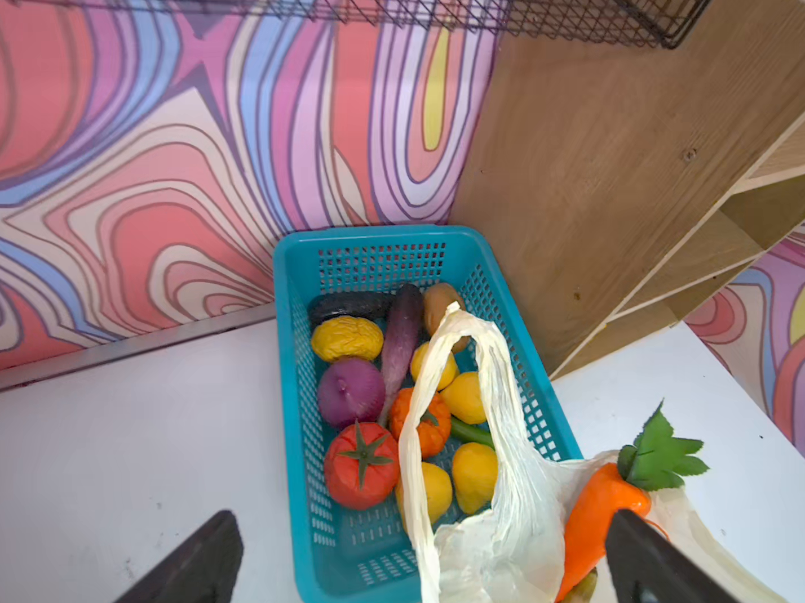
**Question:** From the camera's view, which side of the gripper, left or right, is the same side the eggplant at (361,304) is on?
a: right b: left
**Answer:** b

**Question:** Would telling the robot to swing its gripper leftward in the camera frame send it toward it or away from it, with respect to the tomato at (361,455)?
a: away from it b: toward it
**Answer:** b

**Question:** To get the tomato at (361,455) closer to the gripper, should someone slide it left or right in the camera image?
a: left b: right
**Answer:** b

